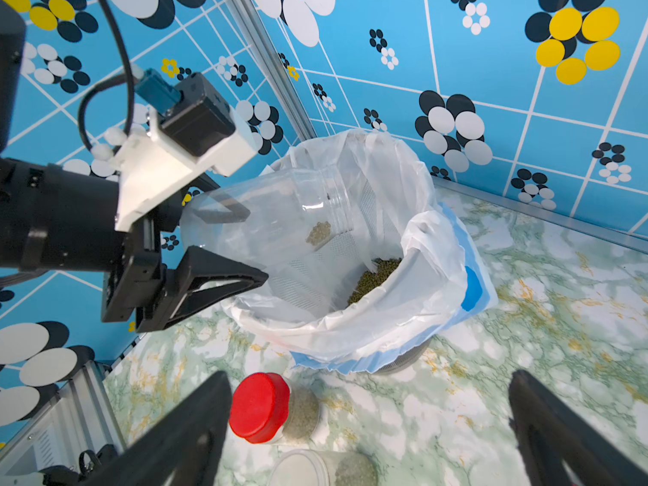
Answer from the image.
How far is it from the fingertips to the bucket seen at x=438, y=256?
The fingertips are 0.156 meters from the bucket seen at x=438, y=256.

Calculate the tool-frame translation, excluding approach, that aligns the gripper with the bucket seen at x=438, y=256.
To center the bucket seen at x=438, y=256 on the tool axis, the gripper moves 0.060 meters right and 0.041 meters down.

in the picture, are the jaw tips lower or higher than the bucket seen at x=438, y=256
The jaw tips are lower in the picture.

